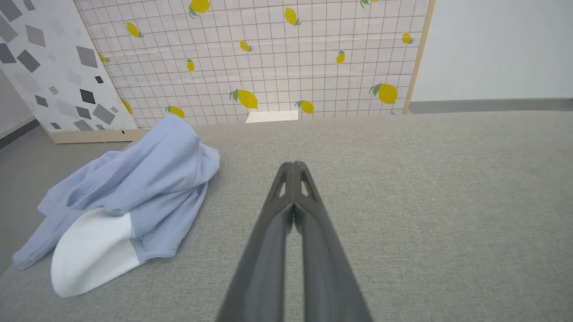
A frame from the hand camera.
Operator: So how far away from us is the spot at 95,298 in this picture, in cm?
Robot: 20.0 centimeters
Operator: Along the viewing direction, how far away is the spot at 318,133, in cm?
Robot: 39.4 centimeters
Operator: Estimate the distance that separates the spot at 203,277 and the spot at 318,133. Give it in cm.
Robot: 27.9 centimeters
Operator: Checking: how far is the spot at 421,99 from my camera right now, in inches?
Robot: 43.4 inches
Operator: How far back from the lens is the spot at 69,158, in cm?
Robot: 103.6 centimeters
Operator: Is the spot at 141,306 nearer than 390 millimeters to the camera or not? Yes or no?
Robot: yes
